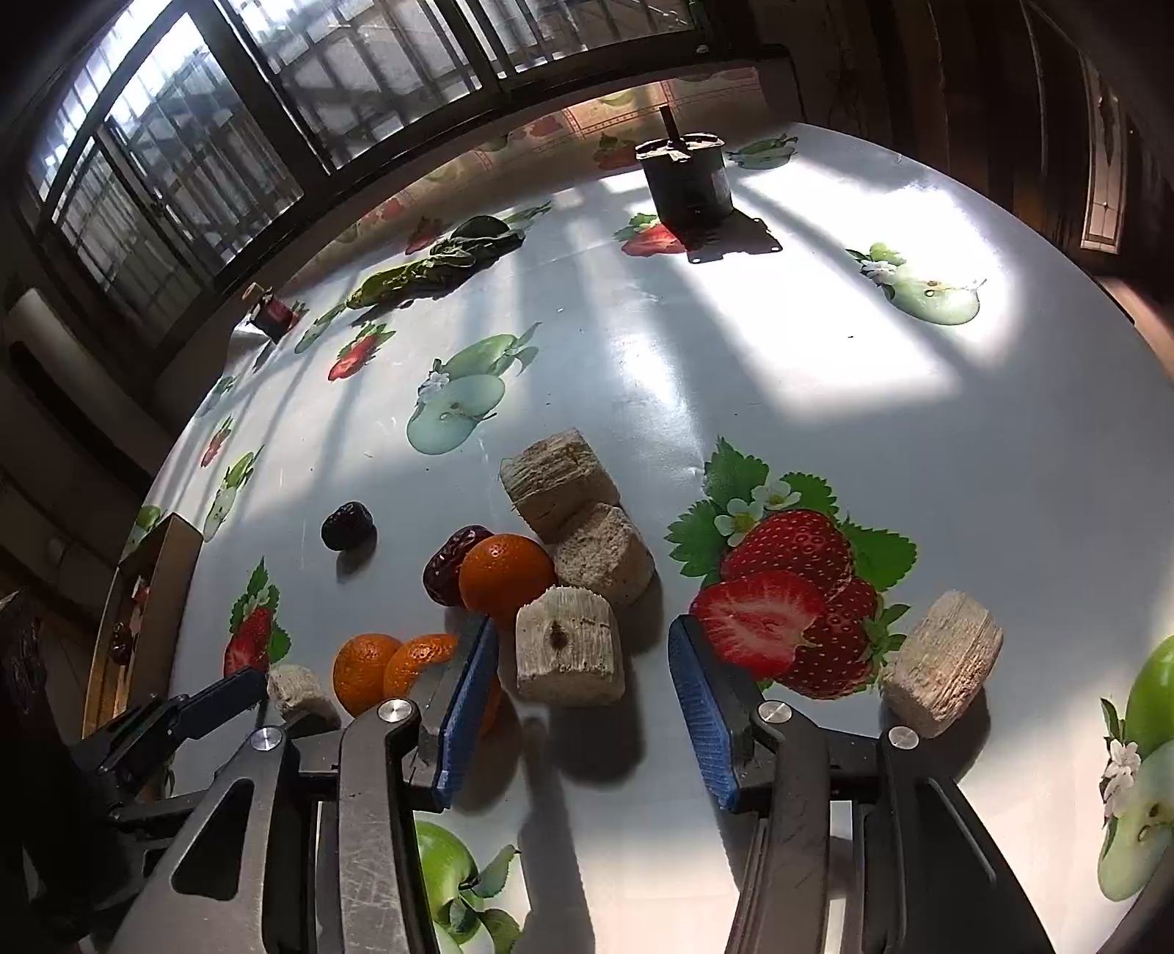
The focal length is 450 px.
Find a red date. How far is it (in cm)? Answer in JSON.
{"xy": [452, 562], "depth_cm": 14.6}
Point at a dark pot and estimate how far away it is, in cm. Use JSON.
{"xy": [687, 180], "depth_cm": 22.9}
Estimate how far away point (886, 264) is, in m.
0.174
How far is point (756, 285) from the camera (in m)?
0.199
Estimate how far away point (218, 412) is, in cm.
47.6
